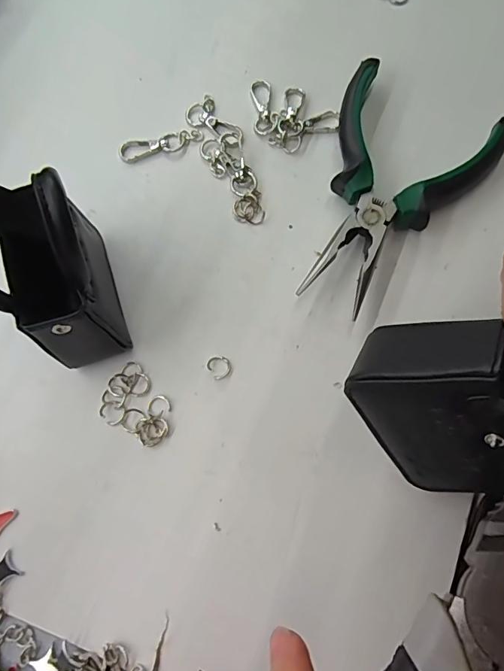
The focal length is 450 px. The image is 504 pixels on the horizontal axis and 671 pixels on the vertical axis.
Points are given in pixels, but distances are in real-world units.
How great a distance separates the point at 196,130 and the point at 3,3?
17.7 cm

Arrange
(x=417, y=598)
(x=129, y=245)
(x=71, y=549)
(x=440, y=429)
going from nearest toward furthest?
(x=440, y=429) < (x=417, y=598) < (x=71, y=549) < (x=129, y=245)

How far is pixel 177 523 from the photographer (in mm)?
227

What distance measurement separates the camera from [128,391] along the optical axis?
0.802 feet

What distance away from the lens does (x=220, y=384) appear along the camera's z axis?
0.244 meters

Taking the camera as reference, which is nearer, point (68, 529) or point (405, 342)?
point (405, 342)

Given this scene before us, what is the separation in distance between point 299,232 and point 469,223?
9.6cm

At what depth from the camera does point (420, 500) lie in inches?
8.87

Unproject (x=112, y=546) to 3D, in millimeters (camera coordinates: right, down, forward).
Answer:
(-70, 106, 226)

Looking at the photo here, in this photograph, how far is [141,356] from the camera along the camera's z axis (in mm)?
249

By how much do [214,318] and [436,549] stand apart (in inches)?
6.33

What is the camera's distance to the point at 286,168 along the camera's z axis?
0.276m

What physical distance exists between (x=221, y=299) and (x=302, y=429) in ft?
0.279

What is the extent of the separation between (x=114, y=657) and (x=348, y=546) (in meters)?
0.120

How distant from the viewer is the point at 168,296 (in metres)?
0.257

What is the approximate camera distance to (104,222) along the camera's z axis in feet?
0.884

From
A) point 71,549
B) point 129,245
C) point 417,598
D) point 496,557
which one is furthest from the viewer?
point 129,245

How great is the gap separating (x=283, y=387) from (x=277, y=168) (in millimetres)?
133

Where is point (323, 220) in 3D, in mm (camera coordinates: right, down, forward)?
(41, -67, 266)

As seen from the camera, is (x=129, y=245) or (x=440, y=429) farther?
(x=129, y=245)

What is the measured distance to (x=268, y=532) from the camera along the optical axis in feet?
0.727

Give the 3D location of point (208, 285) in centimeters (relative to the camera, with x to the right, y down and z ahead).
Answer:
(-2.5, -2.9, 26.0)

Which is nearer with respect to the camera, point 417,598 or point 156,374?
point 417,598
